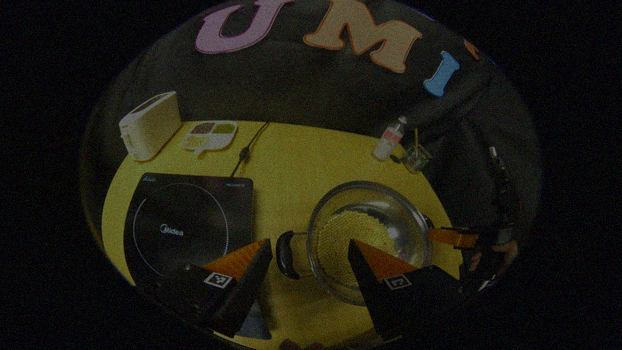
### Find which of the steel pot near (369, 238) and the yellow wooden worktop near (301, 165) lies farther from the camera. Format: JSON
{"estimate": "yellow wooden worktop"}

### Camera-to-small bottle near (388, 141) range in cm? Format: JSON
{"estimate_cm": 43.1}

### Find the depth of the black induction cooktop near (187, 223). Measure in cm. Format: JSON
{"estimate_cm": 17.6}

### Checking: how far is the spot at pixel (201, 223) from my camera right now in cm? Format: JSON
{"estimate_cm": 18.5}

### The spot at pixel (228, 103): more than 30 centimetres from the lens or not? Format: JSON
{"estimate": true}

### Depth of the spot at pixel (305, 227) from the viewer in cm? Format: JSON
{"estimate_cm": 27.6}

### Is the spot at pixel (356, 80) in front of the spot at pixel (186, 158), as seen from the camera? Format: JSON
{"estimate": false}

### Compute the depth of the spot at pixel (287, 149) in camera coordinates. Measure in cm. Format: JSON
{"estimate_cm": 42.0}

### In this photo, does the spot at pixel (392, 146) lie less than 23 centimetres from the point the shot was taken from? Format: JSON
{"estimate": false}

